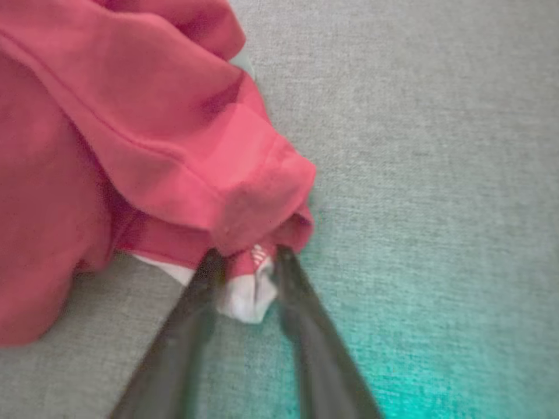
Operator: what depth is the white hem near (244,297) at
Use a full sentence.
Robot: Measured from the camera, the white hem near (244,297) is 8.4 centimeters away.
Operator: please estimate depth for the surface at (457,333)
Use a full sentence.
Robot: The surface at (457,333) is at a depth of 8.8 centimeters.
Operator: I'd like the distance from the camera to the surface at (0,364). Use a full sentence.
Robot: The surface at (0,364) sits 8.9 centimeters from the camera.
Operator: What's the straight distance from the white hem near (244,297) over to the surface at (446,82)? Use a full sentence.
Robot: The white hem near (244,297) and the surface at (446,82) sit about 12.6 centimeters from each other.
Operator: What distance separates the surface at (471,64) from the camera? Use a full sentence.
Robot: The camera sees the surface at (471,64) at a depth of 14.0 centimeters.
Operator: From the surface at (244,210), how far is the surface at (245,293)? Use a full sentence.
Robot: The vector from the surface at (244,210) to the surface at (245,293) has a length of 2.5 centimeters.
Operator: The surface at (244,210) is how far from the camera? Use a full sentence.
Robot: The distance from the camera to the surface at (244,210) comes out to 8.1 centimeters.
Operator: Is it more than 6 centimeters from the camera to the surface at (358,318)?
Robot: yes
